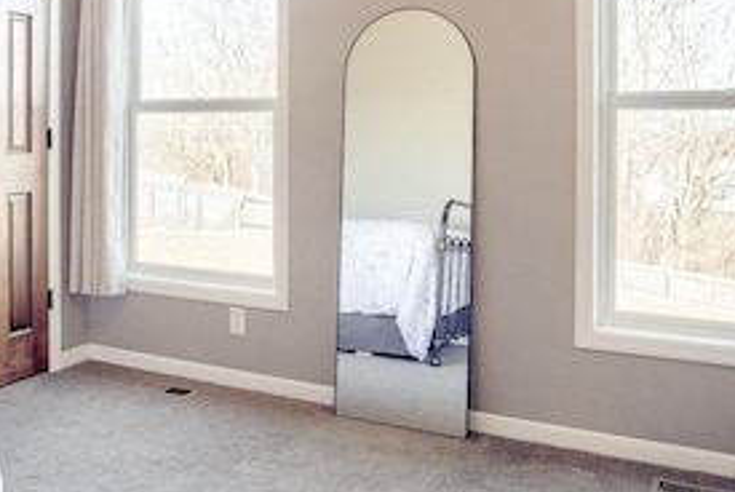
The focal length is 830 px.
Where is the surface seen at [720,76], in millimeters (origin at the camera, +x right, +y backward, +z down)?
(1200, -3136, -610)

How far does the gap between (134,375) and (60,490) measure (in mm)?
1270

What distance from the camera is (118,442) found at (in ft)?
10.0

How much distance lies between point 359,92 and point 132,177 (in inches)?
49.8

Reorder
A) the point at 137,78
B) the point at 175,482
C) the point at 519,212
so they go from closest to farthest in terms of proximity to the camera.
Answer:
the point at 175,482
the point at 519,212
the point at 137,78

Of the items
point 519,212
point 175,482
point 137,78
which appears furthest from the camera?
point 137,78

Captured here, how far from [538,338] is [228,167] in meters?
1.52

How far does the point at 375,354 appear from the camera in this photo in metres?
3.53

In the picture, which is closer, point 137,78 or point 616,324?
point 616,324

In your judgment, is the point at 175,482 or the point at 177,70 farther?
the point at 177,70

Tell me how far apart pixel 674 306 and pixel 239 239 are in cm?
178

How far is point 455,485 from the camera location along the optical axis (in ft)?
9.59

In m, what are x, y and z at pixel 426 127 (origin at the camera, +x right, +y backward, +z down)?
(0.22, -3.38, -0.48)

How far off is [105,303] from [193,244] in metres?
0.55

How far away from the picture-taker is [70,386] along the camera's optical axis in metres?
3.66

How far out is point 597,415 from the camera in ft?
10.9

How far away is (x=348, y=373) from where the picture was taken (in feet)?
11.7

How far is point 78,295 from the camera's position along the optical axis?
13.1 feet

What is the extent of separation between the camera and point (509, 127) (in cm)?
328

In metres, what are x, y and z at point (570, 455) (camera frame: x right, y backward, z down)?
(0.69, -3.27, 0.73)

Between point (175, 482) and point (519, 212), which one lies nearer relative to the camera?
point (175, 482)

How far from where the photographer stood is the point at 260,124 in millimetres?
3723

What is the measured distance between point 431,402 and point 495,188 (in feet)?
2.84
